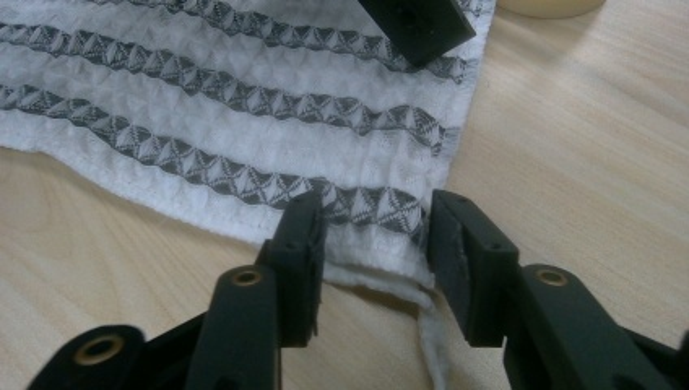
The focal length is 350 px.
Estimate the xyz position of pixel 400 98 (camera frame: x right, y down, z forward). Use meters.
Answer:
(0.021, -0.035, 0.130)

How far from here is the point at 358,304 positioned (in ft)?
0.348

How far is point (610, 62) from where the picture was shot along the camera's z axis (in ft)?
0.467

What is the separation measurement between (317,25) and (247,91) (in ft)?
0.139

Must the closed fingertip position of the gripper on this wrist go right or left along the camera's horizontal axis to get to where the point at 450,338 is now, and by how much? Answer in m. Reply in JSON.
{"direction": "right", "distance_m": 0.022}

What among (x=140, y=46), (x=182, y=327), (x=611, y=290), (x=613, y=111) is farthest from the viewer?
(x=140, y=46)

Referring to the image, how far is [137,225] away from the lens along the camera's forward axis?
121 mm

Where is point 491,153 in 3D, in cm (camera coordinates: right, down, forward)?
(5.3, -1.5, 12.7)

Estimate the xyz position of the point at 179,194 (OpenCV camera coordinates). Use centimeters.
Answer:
(-5.7, 0.0, 12.2)

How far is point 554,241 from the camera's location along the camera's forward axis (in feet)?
0.366

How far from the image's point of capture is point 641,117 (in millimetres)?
130

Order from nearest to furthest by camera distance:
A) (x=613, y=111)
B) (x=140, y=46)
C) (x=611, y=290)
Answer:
(x=611, y=290), (x=613, y=111), (x=140, y=46)

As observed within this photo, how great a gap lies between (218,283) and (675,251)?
13.3 cm

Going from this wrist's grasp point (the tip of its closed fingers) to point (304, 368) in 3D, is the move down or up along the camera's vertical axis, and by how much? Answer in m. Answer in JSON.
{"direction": "down", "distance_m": 0.042}

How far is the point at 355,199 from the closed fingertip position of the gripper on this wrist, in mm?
7

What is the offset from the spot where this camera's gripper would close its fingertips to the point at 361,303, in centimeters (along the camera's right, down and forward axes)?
(-0.4, 2.6, -0.6)

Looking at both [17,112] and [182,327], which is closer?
[182,327]

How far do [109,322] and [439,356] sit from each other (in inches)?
3.89

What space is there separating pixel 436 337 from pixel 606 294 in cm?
5.3

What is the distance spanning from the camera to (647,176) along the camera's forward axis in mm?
120

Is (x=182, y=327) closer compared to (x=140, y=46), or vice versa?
(x=182, y=327)

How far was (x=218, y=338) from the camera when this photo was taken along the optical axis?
0.050m

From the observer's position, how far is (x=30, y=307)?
11.0 centimetres

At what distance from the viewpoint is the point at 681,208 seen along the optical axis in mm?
114

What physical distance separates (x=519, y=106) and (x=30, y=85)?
20.0cm

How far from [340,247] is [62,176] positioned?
0.111 metres

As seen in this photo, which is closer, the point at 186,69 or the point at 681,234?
the point at 681,234
